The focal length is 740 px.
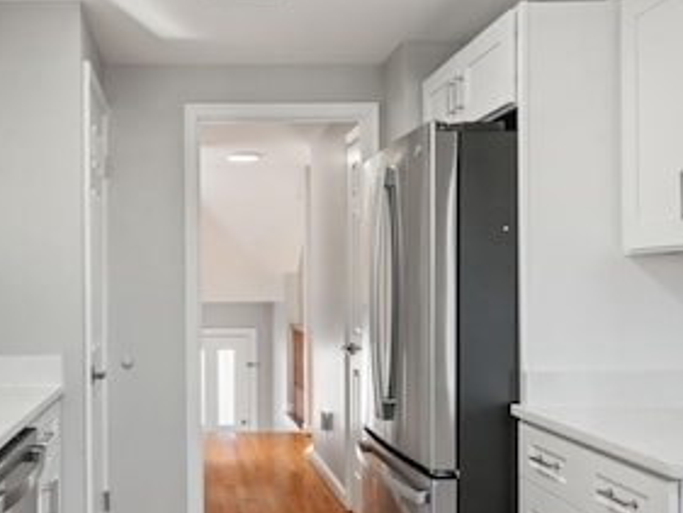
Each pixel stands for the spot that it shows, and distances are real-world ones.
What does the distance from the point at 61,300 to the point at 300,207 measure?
4298 millimetres

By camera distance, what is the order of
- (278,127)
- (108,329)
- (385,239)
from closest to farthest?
(385,239), (108,329), (278,127)

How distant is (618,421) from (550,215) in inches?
26.2

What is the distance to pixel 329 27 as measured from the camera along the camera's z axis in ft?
10.9

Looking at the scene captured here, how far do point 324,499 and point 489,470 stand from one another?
7.51 ft

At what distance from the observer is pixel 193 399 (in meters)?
3.51

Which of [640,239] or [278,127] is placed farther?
[278,127]

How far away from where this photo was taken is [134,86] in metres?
3.58

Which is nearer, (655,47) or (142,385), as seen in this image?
(655,47)

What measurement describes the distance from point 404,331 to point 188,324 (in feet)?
4.24

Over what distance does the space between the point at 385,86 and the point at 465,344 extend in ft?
5.82

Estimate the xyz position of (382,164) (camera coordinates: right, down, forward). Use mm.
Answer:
(135, -350, 2949)

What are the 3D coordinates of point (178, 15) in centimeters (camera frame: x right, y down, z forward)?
(-67, -98, 299)

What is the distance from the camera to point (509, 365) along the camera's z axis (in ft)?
8.34

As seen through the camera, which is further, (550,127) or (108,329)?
(108,329)

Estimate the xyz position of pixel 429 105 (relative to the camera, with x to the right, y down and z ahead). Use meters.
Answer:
(0.35, -0.66, 3.47)

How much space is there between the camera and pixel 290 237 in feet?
23.9

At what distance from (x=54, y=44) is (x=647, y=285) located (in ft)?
7.25

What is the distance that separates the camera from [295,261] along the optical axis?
7.57 m

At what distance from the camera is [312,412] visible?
228 inches

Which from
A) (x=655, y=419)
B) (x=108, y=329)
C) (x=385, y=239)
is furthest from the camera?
(x=108, y=329)

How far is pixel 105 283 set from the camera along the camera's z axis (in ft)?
11.0

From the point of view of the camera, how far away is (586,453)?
2.13 m
